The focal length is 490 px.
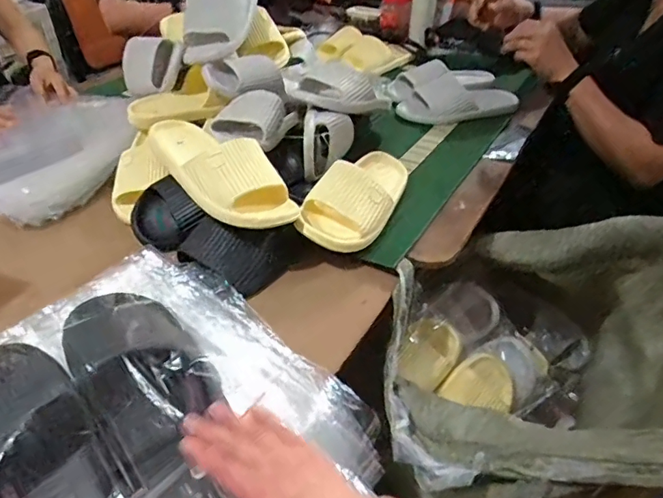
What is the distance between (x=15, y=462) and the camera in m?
0.377

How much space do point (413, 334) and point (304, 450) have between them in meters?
0.409

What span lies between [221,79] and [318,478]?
27.65 inches

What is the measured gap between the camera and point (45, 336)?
1.709 ft

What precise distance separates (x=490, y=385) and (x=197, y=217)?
520 mm

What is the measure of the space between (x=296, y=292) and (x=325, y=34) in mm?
1067

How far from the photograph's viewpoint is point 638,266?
877 mm

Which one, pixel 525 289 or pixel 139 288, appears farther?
pixel 525 289

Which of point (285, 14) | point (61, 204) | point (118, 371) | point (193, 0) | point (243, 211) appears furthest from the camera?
point (285, 14)

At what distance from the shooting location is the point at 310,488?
0.405 metres

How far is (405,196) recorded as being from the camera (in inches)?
31.71

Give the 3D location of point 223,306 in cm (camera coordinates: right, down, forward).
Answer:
(-12.9, 6.8, 59.2)

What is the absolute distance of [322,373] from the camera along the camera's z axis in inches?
21.39

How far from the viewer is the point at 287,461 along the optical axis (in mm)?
422

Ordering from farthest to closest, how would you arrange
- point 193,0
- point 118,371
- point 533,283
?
point 533,283 → point 193,0 → point 118,371

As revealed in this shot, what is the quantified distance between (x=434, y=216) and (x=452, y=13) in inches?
38.90

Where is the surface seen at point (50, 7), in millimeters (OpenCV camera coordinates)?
(-986, -846, 1734)

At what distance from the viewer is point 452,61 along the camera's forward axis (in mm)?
1461

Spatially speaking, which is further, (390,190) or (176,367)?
(390,190)

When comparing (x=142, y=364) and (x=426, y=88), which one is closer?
(x=142, y=364)

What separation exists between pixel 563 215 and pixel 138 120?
3.393 ft

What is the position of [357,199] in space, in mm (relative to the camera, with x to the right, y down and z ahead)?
(37, -70, 697)

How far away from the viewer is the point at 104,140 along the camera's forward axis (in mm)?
846
